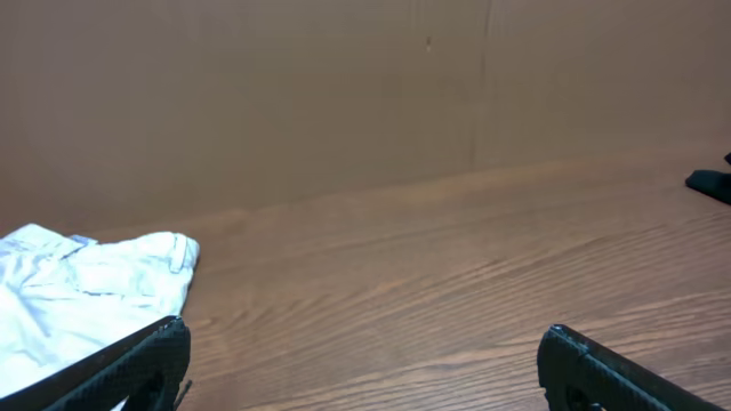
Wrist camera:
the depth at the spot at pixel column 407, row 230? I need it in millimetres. 563 millimetres
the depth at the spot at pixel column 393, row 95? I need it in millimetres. 603 millimetres
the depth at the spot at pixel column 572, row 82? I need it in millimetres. 672 millimetres
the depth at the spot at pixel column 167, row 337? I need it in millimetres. 85 millimetres
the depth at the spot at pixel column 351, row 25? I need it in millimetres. 533 millimetres
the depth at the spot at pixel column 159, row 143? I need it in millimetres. 554 millimetres
